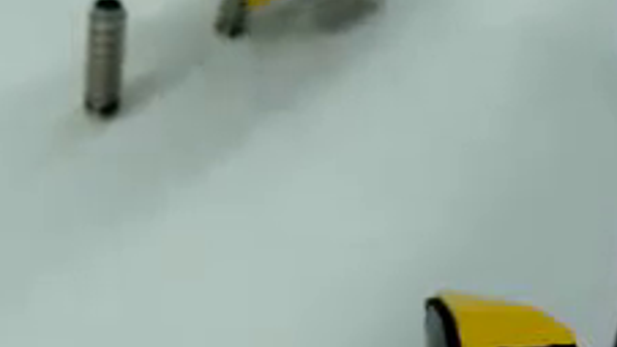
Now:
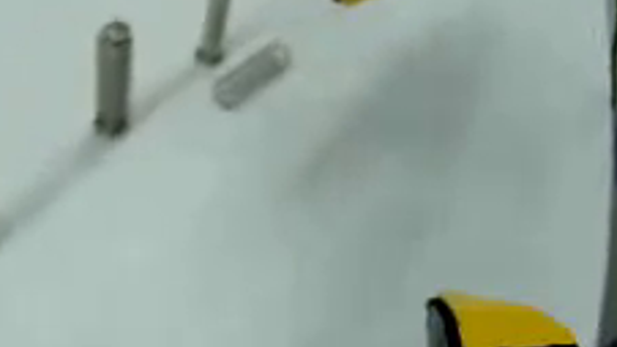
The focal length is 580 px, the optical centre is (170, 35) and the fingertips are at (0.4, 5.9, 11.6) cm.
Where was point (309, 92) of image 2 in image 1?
[347, 66]
